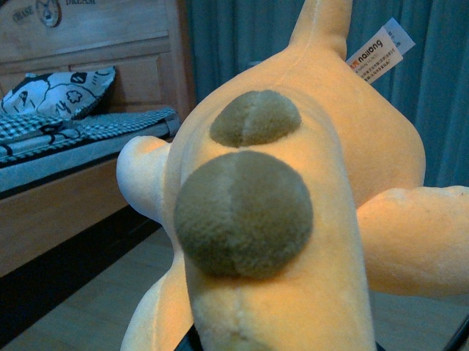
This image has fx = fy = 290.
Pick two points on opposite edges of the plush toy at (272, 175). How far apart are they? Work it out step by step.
Real size ≈ 15.7 cm
Endpoints: (117, 175), (423, 175)
Size in the image = 423 - 117 = 306 px
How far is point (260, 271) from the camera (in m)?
0.068
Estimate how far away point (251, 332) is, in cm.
6.2
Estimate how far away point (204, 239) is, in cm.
6.7
